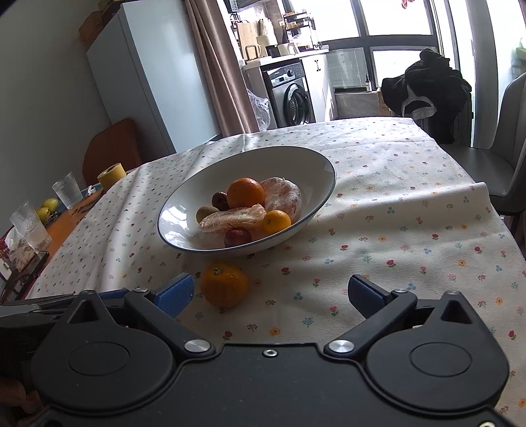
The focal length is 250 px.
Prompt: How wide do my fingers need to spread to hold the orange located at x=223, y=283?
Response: approx. 3.7 centimeters

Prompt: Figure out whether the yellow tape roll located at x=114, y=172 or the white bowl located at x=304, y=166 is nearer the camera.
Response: the white bowl

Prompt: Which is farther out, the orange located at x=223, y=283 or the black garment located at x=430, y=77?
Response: the black garment

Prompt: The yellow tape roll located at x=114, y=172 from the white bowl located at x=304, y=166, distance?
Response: approx. 52.8 centimeters

